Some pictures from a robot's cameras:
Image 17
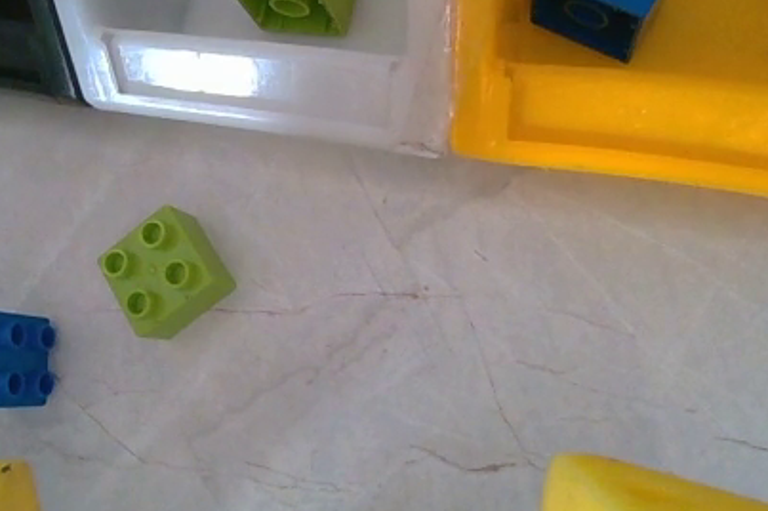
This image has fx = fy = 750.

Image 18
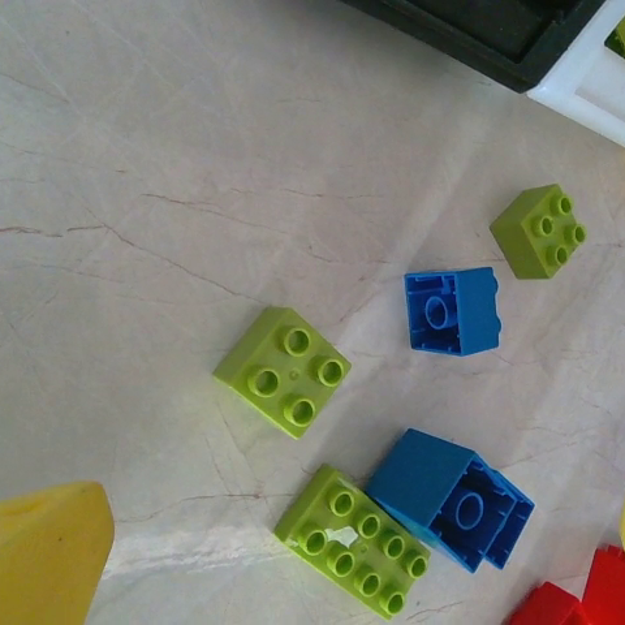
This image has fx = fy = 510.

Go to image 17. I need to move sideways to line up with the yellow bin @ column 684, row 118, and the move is 94mm right.
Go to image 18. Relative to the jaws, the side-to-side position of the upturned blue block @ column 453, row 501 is 32mm right.
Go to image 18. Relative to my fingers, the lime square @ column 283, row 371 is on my left.
